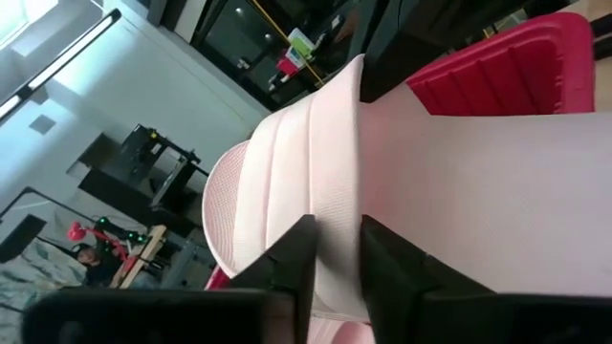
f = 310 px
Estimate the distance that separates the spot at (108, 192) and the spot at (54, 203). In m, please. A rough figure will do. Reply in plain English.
As the crow flies, the spot at (108, 192) to the spot at (54, 203) is 0.6 m.
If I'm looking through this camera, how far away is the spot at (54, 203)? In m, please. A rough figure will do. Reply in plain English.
In this image, the depth of the spot at (54, 203) is roughly 3.2 m.
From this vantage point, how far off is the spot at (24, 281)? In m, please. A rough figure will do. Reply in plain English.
Seen from the camera, the spot at (24, 281) lies at a depth of 3.0 m.
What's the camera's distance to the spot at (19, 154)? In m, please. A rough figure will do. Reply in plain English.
The spot at (19, 154) appears at a camera distance of 3.2 m.
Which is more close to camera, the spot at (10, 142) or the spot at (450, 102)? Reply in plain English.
The spot at (10, 142) and the spot at (450, 102) differ in depth, and the closer of them is the spot at (450, 102).
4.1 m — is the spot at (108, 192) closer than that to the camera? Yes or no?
yes
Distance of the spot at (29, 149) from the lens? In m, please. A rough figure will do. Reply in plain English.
From the viewpoint of this photo, the spot at (29, 149) is 3.2 m away.
